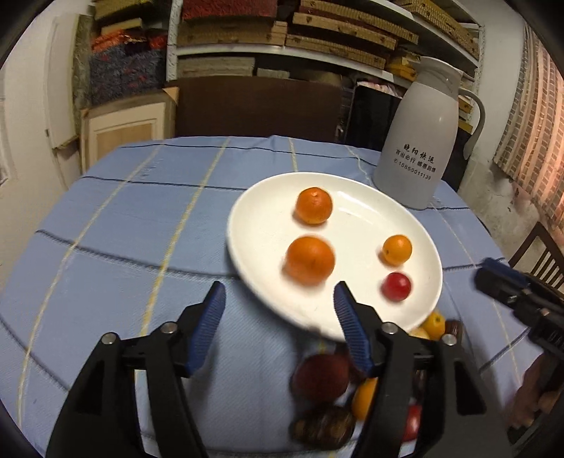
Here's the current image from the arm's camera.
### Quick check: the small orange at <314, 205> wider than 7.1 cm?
No

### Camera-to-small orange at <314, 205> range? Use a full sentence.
Looking through the camera, the small orange at <314, 205> is about 25.1 cm away.

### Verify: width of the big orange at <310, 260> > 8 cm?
No

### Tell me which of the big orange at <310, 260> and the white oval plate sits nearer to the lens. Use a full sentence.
Between the big orange at <310, 260> and the white oval plate, the one that comes first in depth is the big orange.

